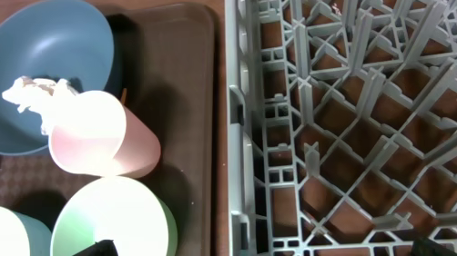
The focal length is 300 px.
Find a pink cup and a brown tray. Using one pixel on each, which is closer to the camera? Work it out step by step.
Pink cup: at (106, 144), depth ≈ 29.2 cm
Brown tray: at (164, 34), depth ≈ 37.3 cm
Depths: 29.2 < 37.3
Closer to the camera: pink cup
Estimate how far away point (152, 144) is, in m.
0.308
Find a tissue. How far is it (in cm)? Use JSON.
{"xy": [43, 95], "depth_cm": 35.5}
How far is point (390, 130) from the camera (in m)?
0.274
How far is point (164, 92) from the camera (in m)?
0.352
